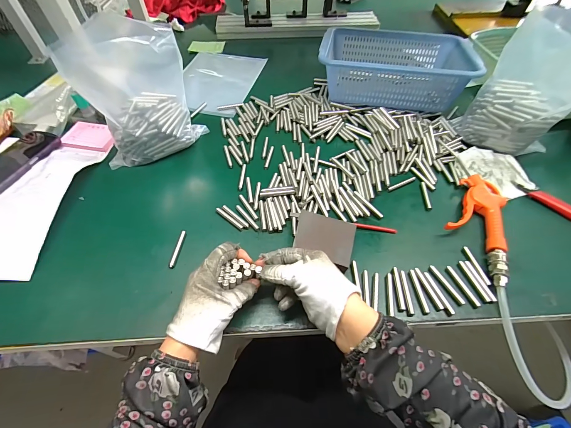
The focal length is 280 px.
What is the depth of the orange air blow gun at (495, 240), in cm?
41.0
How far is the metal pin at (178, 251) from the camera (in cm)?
39.9
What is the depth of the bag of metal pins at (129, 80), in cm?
45.8
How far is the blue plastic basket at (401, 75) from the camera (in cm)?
61.2
